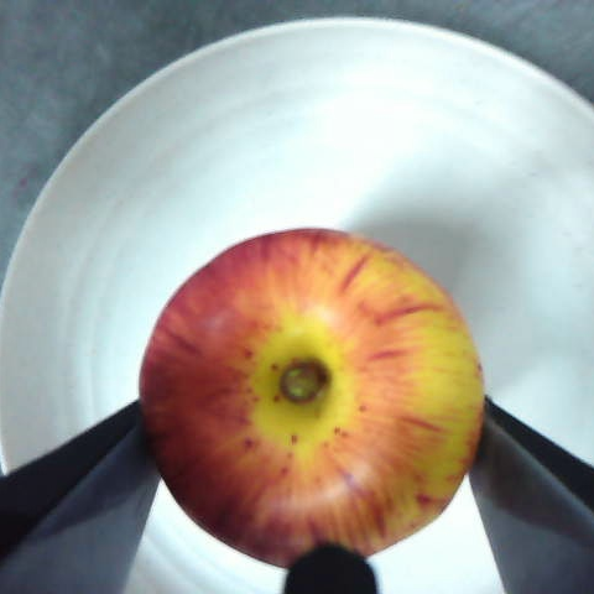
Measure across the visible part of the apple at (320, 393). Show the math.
Physical size ≈ 6.4 cm
Endpoints: (144, 418), (480, 372)
Size in pixels = √((480 - 144)² + (418 - 372)²) = 339 px
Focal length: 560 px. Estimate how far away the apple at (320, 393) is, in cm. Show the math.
Distance = focal length × physical size / size in pixels = 560 × 6.4 / 339 = 10.6 cm
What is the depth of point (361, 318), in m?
0.100
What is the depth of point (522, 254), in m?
0.161
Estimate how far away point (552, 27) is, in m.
0.168
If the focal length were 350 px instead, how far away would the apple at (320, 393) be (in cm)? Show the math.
Distance = focal length × physical size / size in pixels = 350 × 6.4 / 339 = 6.6 cm
